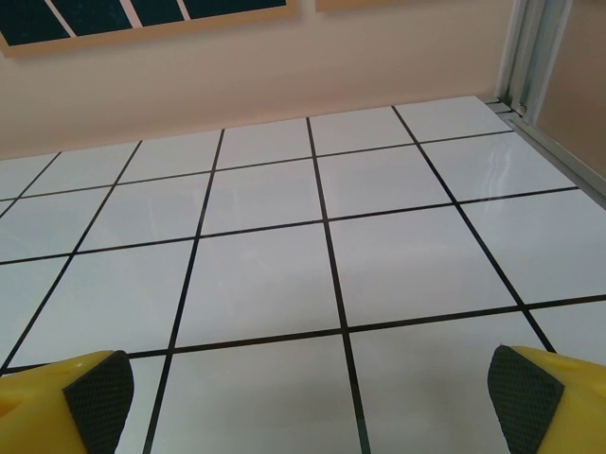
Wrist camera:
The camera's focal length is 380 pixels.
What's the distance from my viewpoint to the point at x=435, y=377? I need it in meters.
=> Roughly 0.183 meters.
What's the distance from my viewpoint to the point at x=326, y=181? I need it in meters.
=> Roughly 0.331 meters.
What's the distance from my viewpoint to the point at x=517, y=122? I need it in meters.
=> Roughly 0.393 meters.
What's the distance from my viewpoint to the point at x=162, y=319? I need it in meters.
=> Roughly 0.231 meters.
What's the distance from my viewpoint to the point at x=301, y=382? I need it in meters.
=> Roughly 0.189 meters.
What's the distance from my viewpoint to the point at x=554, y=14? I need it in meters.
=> Roughly 0.385 meters.
